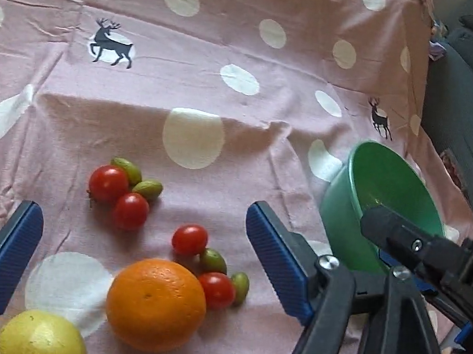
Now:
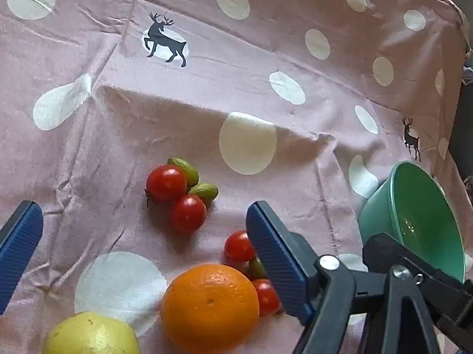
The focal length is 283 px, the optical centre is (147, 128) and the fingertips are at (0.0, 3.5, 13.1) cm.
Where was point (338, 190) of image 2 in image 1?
[294, 177]
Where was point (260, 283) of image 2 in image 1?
[210, 276]
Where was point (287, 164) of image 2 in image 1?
[238, 155]
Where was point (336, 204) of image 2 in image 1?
[292, 191]
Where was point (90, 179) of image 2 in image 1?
[32, 183]
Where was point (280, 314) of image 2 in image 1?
[238, 307]
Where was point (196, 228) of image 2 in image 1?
[140, 225]
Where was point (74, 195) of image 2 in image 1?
[17, 200]
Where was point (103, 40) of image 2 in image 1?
[49, 50]
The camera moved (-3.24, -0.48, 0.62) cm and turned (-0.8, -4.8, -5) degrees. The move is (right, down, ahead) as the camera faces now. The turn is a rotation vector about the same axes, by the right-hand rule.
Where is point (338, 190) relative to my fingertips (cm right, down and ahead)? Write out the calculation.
In image 1: (294, 177)
Lens distortion: too large to triangulate
Depth by eye ≈ 24.4 cm
Right of the camera ≈ 20.1 cm
Down from the camera ≈ 6.6 cm
Offset = (right, down, depth) - fingertips = (20.1, 6.6, 24.4) - (0.0, 3.5, 13.1) = (20.1, 3.1, 11.3) cm
If I closed now, would that point be between the fingertips? no
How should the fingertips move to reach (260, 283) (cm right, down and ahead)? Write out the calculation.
In image 1: (210, 276)
Lens distortion: too large to triangulate
Depth by eye ≈ 17.4 cm
Right of the camera ≈ 8.3 cm
Down from the camera ≈ 11.5 cm
Offset = (right, down, depth) - fingertips = (8.3, 11.5, 17.4) - (0.0, 3.5, 13.1) = (8.3, 8.0, 4.3) cm
If I closed now, would that point be between the fingertips? no
